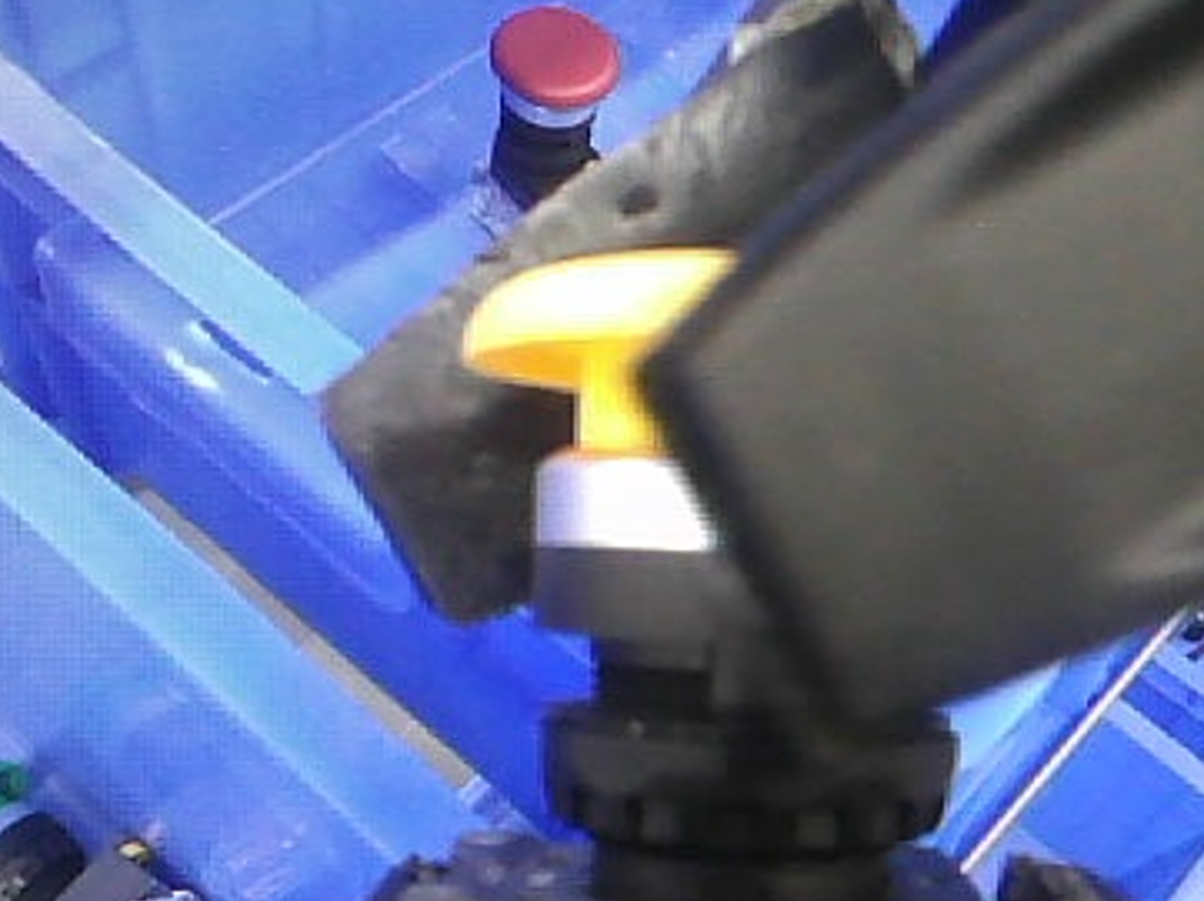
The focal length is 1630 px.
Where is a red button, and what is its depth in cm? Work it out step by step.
Position in the image: (551, 55)
Edge pixels: (497, 29), (611, 86)
Apparent size = √((611 - 497)² + (86 - 29)²) = 127 px
Physical size ≈ 3.7 cm
Distance = focal length · physical size / apparent size = 1630 · 3.7 / 127 = 47.5 cm
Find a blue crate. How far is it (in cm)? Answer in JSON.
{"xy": [198, 105], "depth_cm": 48.7}
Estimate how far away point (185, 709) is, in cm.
28.9
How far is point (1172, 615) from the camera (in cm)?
7.7
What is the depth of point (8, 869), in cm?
38.1
